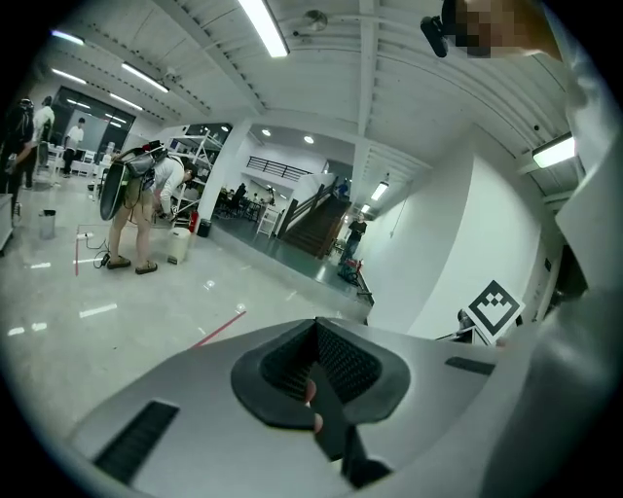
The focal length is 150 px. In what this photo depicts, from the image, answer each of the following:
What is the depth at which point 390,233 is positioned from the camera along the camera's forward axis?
114.76 inches

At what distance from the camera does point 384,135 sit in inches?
72.94

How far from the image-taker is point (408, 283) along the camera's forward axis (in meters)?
1.527

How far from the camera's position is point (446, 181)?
4.469 feet

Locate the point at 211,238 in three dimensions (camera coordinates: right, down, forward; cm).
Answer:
(-198.8, -14.0, 253.2)

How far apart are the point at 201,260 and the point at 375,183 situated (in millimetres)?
4126

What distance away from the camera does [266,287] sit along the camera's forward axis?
1947 millimetres

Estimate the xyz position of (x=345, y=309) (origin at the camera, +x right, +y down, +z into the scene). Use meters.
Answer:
(0.468, 0.981, 2.145)

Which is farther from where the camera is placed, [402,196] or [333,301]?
[402,196]

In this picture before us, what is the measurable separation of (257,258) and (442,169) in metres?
3.082

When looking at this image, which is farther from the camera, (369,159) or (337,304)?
(369,159)

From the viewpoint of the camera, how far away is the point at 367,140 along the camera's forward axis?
75.65 inches

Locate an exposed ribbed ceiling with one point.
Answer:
[390,59]

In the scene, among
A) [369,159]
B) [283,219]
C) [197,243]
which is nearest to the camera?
[197,243]

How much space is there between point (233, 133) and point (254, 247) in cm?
225.5

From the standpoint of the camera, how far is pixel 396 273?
194.5 centimetres

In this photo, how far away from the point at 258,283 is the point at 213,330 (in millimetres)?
1029

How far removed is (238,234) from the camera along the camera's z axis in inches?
106.23
